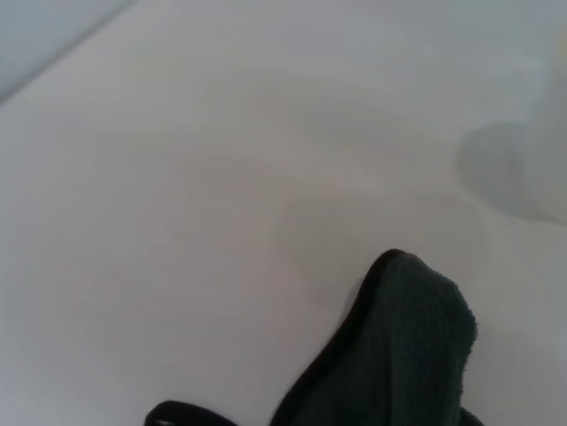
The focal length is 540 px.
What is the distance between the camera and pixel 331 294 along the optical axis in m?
0.242

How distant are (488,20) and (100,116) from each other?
0.886ft

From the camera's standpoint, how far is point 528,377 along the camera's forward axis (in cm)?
21.6

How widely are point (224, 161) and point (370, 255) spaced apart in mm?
97

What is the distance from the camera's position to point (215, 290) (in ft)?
0.802

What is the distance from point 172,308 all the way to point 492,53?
0.867 ft

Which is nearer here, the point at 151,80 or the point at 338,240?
the point at 338,240

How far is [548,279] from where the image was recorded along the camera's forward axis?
9.66 inches

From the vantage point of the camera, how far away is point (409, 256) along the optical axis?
0.251m

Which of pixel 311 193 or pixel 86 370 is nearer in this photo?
pixel 86 370

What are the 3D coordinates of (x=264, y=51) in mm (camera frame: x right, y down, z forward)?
(-9, -109, 363)

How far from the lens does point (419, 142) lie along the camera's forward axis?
30.4 cm

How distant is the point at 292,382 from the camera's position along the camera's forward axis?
21.7cm

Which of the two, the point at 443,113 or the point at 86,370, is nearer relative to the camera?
the point at 86,370

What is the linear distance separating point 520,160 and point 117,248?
0.705ft

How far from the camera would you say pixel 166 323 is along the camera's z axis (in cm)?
23.4

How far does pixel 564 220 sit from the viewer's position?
0.266 metres

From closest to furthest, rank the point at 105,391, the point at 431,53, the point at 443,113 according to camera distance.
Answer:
the point at 105,391 → the point at 443,113 → the point at 431,53

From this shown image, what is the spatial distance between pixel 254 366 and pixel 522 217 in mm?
150

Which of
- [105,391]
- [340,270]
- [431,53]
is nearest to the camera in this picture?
[105,391]

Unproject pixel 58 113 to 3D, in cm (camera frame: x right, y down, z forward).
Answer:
(-13.1, -6.1, 32.6)

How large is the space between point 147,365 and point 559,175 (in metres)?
0.225

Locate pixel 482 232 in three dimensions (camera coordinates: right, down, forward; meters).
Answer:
(0.099, 0.009, 0.262)
